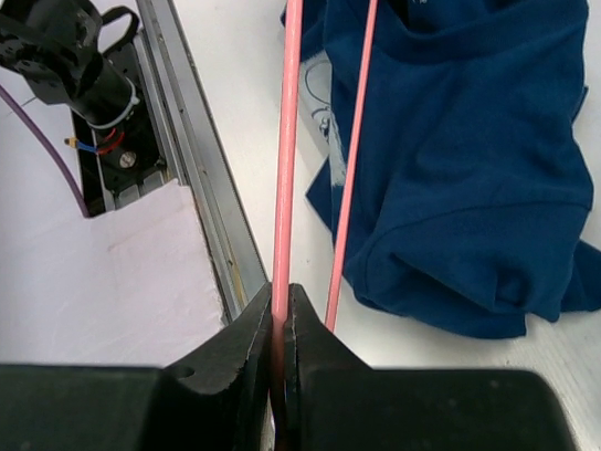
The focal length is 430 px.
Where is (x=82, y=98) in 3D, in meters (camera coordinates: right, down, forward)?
(-0.212, -0.123, 0.423)

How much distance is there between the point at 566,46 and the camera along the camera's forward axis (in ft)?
0.846

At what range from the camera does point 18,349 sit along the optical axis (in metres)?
0.415

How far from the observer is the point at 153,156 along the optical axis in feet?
1.467

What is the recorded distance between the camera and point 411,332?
0.989 ft

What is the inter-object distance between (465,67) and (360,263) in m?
0.139

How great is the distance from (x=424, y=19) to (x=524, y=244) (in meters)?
0.154

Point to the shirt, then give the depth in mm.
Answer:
[467,172], 239 mm

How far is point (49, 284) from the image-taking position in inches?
17.03

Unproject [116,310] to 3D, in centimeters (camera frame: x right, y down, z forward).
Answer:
(-16.8, 7.7, 39.1)

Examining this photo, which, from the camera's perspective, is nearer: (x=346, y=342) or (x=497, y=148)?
(x=497, y=148)

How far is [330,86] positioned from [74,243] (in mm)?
302

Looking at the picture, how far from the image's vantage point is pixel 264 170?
39.6 cm

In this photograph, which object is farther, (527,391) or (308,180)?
(308,180)

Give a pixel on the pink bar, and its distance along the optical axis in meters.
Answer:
(288, 139), 0.115 meters

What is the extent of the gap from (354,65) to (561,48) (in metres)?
0.126

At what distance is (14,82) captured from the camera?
58.9cm

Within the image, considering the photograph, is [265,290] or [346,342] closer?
[265,290]

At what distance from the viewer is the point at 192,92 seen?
477 mm
